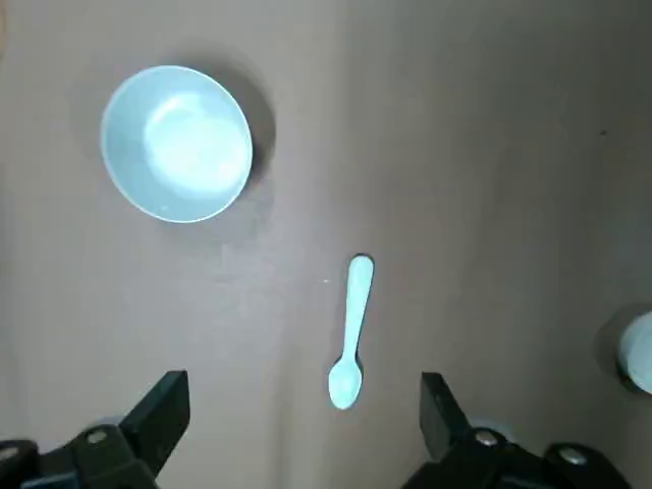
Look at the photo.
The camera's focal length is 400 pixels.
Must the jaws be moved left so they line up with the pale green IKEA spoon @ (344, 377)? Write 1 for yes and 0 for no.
0
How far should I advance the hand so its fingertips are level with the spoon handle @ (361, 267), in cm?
Roughly 22 cm
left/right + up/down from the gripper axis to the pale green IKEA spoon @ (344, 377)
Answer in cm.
Right 2 cm, down 11 cm
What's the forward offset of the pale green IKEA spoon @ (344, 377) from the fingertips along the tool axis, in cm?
Roughly 23 cm
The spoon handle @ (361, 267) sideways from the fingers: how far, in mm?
Right 36 mm
